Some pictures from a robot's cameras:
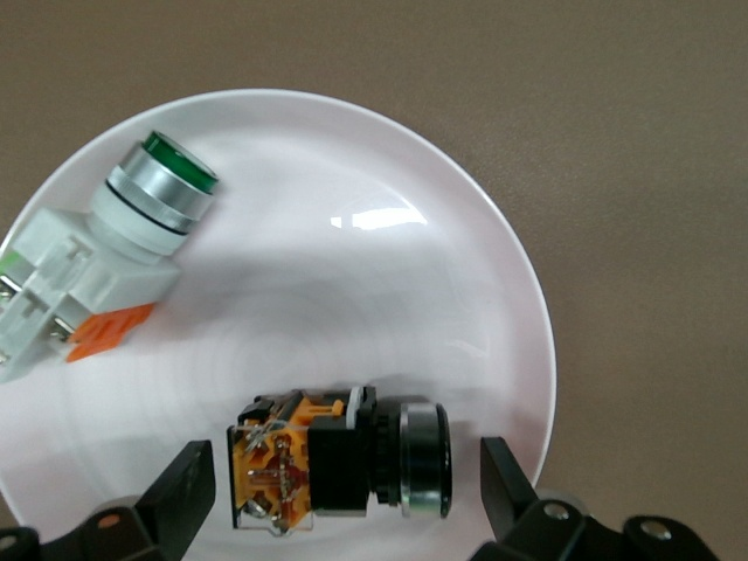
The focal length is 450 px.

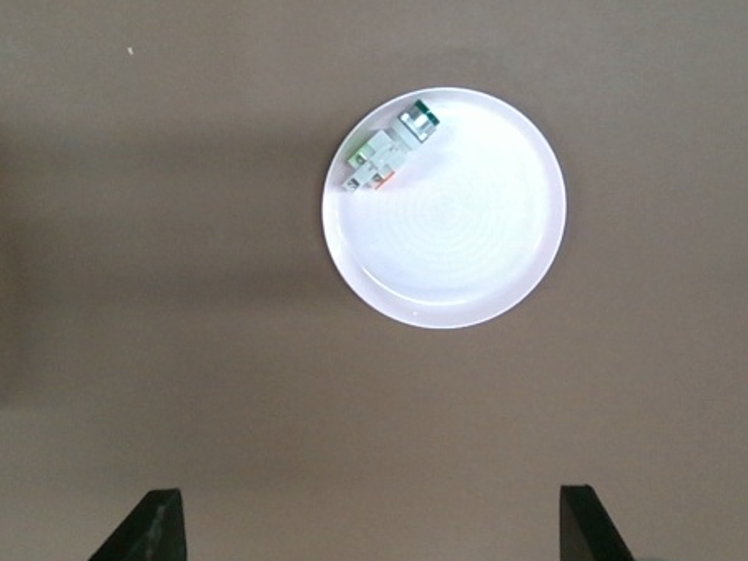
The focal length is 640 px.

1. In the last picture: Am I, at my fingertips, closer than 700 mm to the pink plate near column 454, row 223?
Yes
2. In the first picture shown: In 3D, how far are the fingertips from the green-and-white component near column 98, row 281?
Approximately 97 mm
